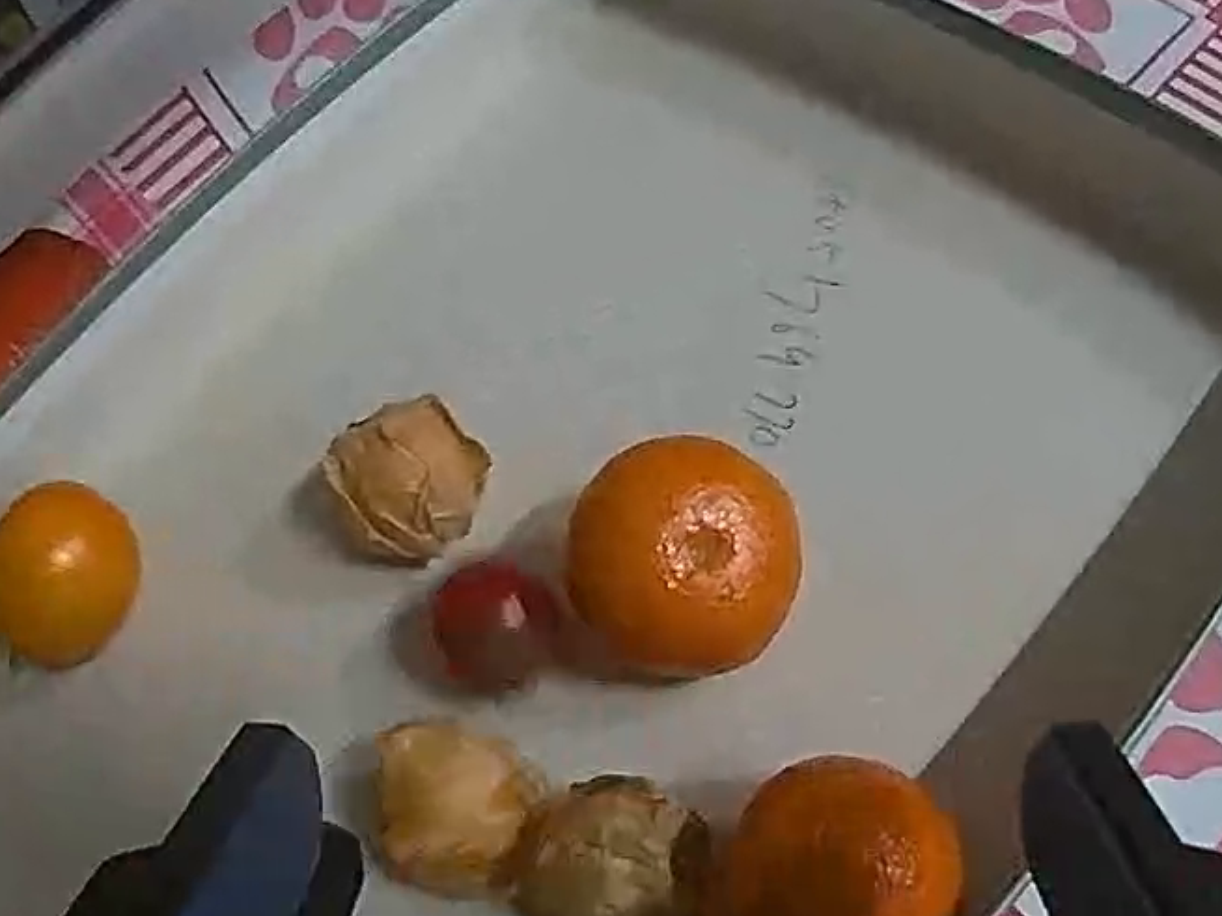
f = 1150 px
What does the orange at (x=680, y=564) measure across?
roughly 3.7 cm

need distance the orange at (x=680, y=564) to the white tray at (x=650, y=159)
roughly 11.7 cm

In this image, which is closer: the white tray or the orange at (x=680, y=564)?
the orange

